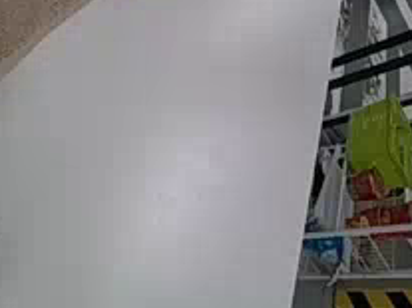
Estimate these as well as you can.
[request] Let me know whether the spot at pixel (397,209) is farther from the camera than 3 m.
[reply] no
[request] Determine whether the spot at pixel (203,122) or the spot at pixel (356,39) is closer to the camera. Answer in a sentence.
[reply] Of the spot at pixel (203,122) and the spot at pixel (356,39), the camera is closer to the spot at pixel (203,122).
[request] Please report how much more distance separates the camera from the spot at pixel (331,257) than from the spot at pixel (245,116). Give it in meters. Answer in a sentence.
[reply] The camera's distance to the spot at pixel (331,257) is greater than its distance to the spot at pixel (245,116) by 1.2 m.
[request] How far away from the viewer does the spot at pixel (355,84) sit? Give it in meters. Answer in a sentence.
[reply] Seen from the camera, the spot at pixel (355,84) lies at a depth of 3.4 m.
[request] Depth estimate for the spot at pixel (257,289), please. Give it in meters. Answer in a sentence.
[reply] The camera depth at the spot at pixel (257,289) is 0.4 m.
